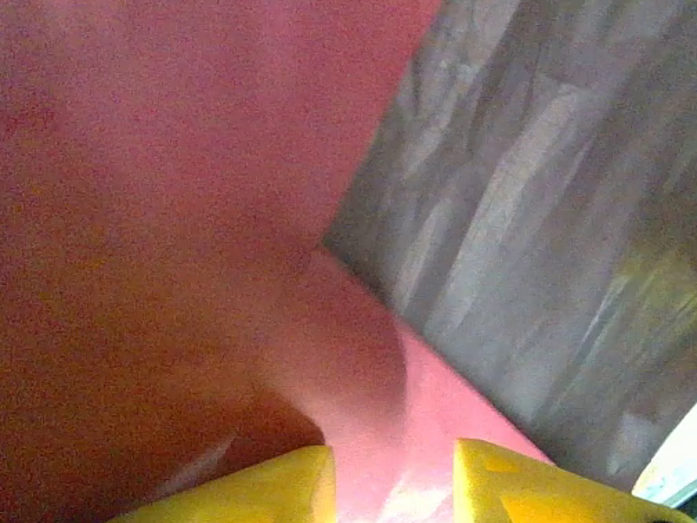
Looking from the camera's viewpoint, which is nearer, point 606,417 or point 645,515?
point 645,515

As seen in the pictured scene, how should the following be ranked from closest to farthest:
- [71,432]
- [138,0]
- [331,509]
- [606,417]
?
[138,0]
[71,432]
[331,509]
[606,417]

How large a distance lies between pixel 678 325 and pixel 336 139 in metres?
0.143

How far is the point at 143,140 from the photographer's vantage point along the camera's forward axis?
0.056 metres

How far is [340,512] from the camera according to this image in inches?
4.39

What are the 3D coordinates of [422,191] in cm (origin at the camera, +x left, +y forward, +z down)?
(-1.1, 7.8, -1.0)

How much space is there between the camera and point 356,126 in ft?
0.220

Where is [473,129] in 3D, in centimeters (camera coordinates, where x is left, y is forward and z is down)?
(-1.8, 7.7, -1.9)

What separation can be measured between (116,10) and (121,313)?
33 mm

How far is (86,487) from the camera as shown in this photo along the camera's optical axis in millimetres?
75

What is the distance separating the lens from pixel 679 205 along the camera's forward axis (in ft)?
0.394

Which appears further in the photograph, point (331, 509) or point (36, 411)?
point (331, 509)

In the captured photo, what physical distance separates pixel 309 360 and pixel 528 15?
59 millimetres

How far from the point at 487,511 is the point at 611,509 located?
0.015 metres

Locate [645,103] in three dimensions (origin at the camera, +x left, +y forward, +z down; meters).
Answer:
(-0.053, 0.093, -0.028)

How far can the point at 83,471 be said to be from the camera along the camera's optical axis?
73 mm

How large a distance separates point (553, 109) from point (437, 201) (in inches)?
0.95

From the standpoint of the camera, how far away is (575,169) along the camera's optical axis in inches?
3.69

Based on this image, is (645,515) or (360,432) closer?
(645,515)

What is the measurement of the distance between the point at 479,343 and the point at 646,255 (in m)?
0.051

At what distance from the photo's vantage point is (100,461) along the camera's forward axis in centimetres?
7.4

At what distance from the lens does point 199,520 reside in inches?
2.75

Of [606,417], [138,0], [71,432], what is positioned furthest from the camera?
[606,417]
